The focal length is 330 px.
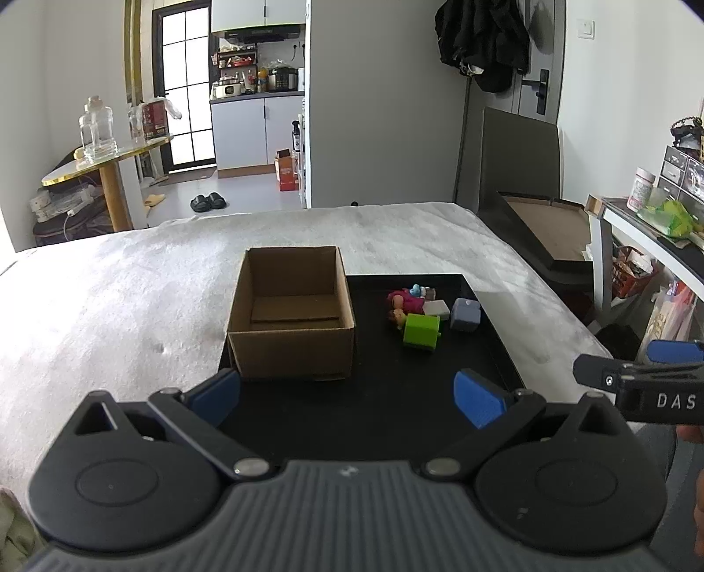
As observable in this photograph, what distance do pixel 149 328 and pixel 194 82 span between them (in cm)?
327.2

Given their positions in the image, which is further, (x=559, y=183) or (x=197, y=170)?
(x=197, y=170)

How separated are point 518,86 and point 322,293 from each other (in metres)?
1.413

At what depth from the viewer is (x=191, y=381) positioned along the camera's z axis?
0.423 meters

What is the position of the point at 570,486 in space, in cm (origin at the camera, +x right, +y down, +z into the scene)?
(4.4, 3.8, 4.4)

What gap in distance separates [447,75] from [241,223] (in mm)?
1530

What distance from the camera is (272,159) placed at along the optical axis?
281.6cm

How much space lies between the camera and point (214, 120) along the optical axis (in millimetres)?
2494

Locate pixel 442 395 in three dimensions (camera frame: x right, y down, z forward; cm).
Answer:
(12.9, 14.0, 41.5)

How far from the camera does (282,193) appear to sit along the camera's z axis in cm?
240.3

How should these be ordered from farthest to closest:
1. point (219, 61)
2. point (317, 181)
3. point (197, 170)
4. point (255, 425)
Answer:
1. point (197, 170)
2. point (219, 61)
3. point (317, 181)
4. point (255, 425)

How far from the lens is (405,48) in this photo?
1.415 meters

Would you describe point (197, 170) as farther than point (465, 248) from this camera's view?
Yes

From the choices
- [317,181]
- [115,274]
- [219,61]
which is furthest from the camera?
[219,61]

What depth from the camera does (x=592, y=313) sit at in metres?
0.764

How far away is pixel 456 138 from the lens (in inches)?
69.92

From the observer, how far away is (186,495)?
4.6 cm

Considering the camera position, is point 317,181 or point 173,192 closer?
point 317,181

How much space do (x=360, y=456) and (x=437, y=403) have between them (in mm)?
126

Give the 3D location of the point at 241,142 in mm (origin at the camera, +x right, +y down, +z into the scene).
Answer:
(-967, -1372, 2668)

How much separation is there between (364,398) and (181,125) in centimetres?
355.2

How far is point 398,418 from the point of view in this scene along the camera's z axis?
0.388 m

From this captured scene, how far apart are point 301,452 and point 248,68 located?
3318 mm
